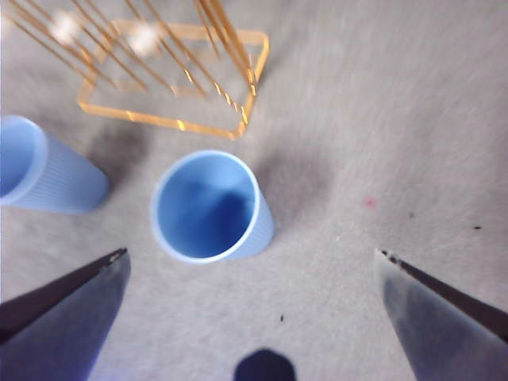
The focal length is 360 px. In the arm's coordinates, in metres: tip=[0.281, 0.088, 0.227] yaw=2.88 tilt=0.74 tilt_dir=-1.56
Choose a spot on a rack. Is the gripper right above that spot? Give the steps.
Rack: pixel (175, 71)
Spot straight below the gripper: (317, 299)
Offset right in the image ≈ -0.156 m
Offset up in the image ≈ 0.262 m
Image right, in the arm's axes = (cos(yaw), sin(yaw)) = (cos(2.88), sin(2.88)) = (-0.966, 0.259)
Image up, in the arm's axes = (-sin(yaw), cos(yaw)) = (-0.259, -0.966)
Move = offset right × image right + offset up × image up = -0.156 × (-0.966, 0.259) + 0.262 × (-0.259, -0.966) = (0.083, -0.293) m
New position = tip + move = (0.281, 0.088) + (0.083, -0.293) = (0.364, -0.205) m
Length of the move = √(0.083² + (-0.293)²) = 0.305 m
Lined up (within 0.02 m)? 0.305 ≥ 0.02, so no
